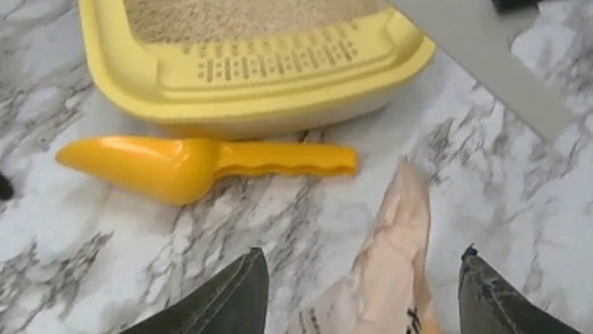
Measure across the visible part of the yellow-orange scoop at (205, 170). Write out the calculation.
Physical size ≈ 4.4 cm
Opposite edges: (205, 194), (207, 138)
Apparent size = √((207 - 205)² + (194 - 138)²) = 56 px
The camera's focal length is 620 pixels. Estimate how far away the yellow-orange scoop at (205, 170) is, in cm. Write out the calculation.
Depth = focal length · physical size / apparent size = 620 · 4.4 / 56 = 48.7 cm
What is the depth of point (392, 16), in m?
0.487
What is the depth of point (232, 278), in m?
0.128
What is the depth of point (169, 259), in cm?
47.9
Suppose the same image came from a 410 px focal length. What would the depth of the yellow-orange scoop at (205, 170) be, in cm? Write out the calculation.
Depth = focal length · physical size / apparent size = 410 · 4.4 / 56 = 32.2 cm
